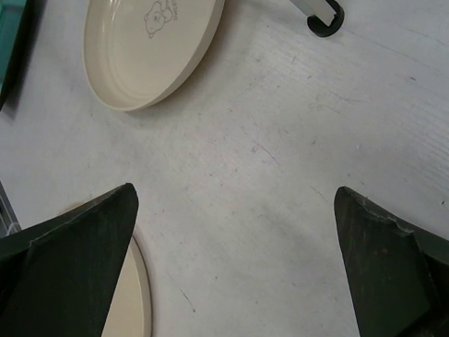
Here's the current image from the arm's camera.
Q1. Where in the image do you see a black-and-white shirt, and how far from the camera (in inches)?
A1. I don't see the black-and-white shirt anywhere in the frame.

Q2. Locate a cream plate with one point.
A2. (153, 21)

